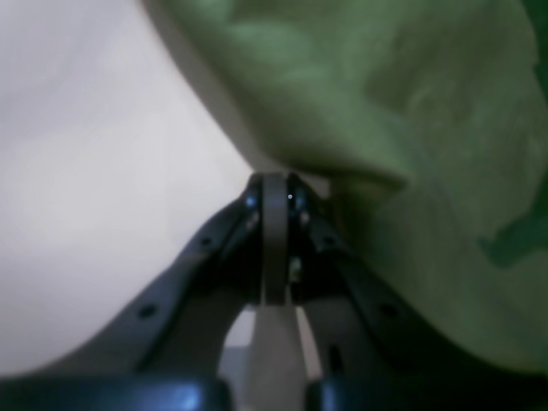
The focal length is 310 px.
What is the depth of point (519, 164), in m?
0.15
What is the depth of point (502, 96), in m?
0.15
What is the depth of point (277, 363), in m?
0.13
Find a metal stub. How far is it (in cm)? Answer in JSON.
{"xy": [274, 209], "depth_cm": 9.8}
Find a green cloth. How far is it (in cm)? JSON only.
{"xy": [391, 97], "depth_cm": 14.1}
